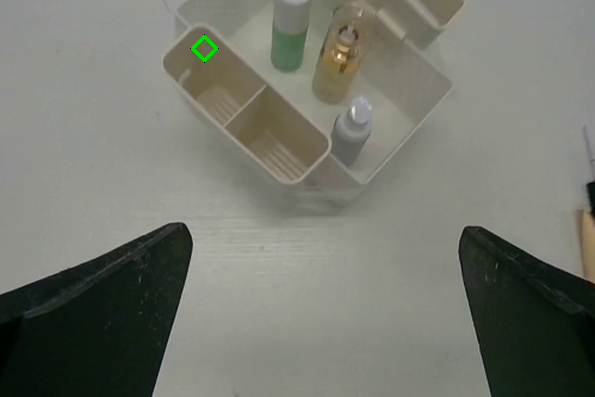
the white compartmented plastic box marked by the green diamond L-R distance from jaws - 9 cm to the left
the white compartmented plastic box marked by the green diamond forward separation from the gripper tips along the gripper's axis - 20 cm
